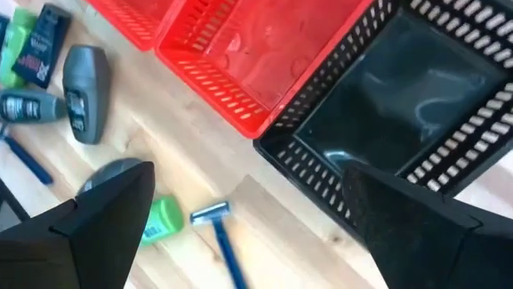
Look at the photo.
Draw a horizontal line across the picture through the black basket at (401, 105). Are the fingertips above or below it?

The fingertips appear below the black basket at (401, 105) in the picture.

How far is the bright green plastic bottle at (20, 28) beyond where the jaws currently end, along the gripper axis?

27.4 cm.

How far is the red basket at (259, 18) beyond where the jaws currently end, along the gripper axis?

17.5 cm.

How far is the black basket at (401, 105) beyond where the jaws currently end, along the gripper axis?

11.2 cm.

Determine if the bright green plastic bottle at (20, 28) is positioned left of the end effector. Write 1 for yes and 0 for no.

1

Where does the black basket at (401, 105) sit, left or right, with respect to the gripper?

I'd say right.

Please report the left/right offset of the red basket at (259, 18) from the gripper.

About 1.8 cm right.

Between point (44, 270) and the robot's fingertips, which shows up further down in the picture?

In the picture, point (44, 270) appears further down.

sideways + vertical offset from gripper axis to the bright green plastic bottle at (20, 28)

Move 26.3 cm left and 4.6 cm up.

